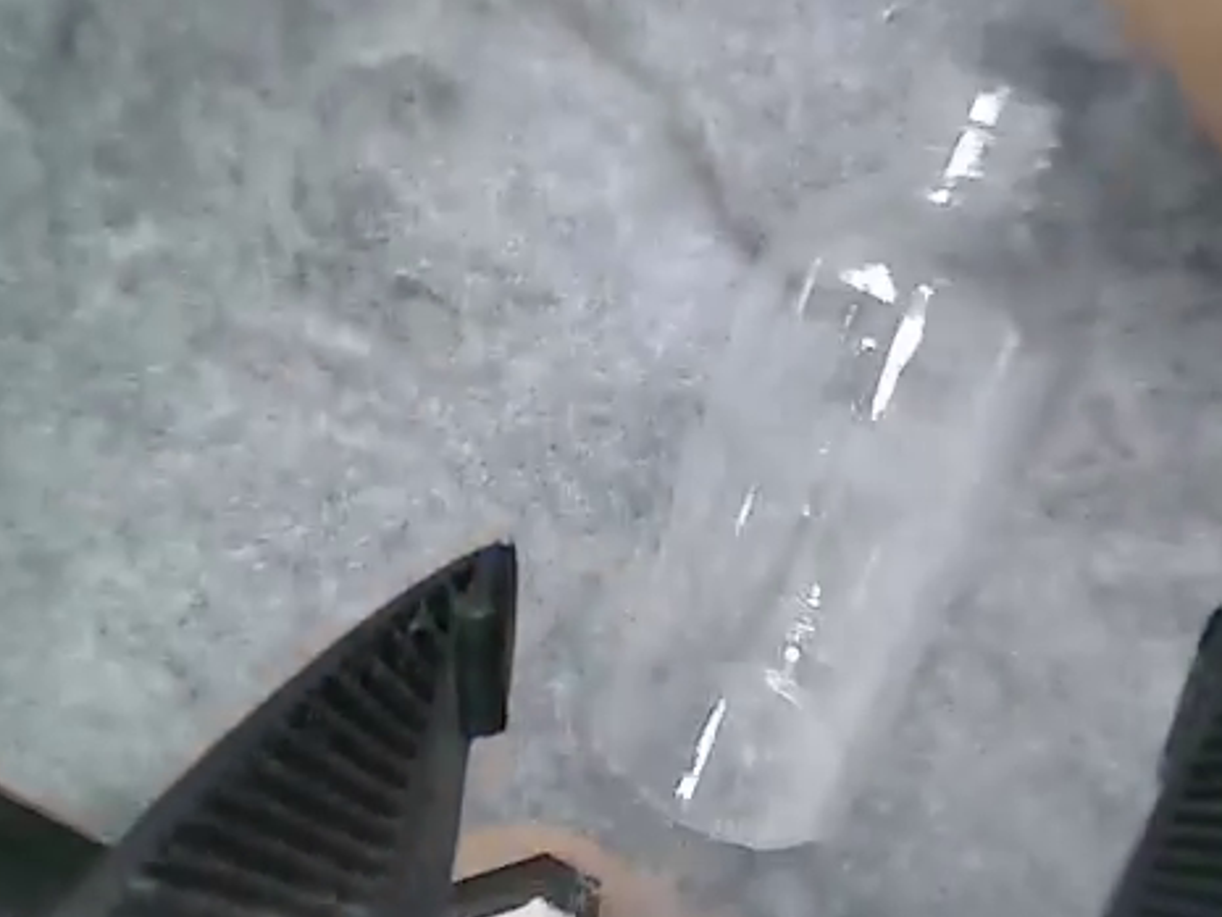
Which border of the image, left or right, is nearer to the bottle located at (889, 371)? right
Of right or left, which half of the picture lacks the bottle located at (889, 371)? left
